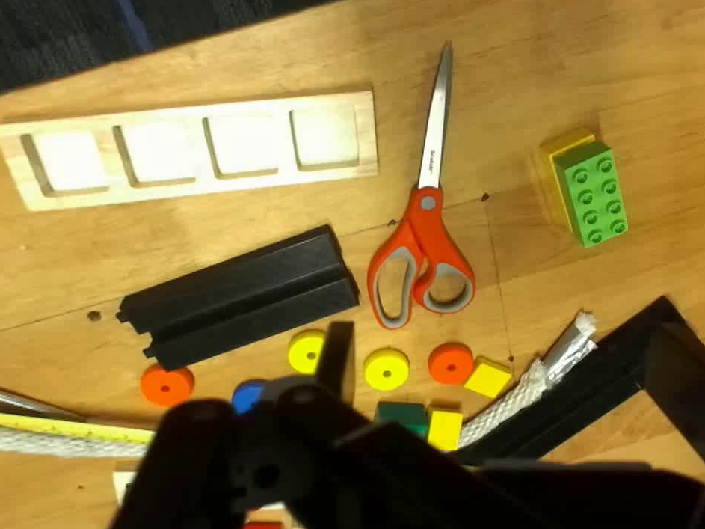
depth of the surface at (111,143)
Answer in cm. Reply in plain English.
=> I'd say 33.6 cm.
the depth at the surface at (587,175) in cm? Reply in plain English.
=> Approximately 33.5 cm.
camera distance: the surface at (413,503) less than the surface at (137,48)? Answer yes or no.
=> Yes.
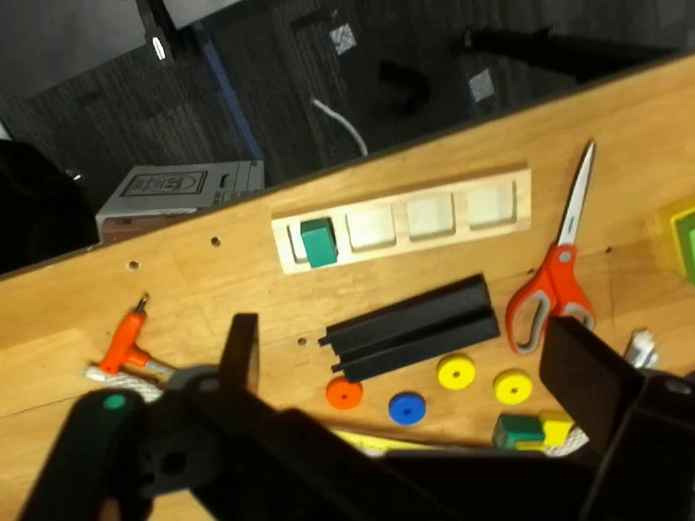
depth of the surface at (325,460)
Answer in cm. Reply in plain English.
=> I'd say 8.5 cm.
the depth at the surface at (218,393) in cm? Reply in plain English.
=> Approximately 11.0 cm.
camera distance: the surface at (548,173) less than the surface at (502,428)? Answer yes or no.
=> Yes.
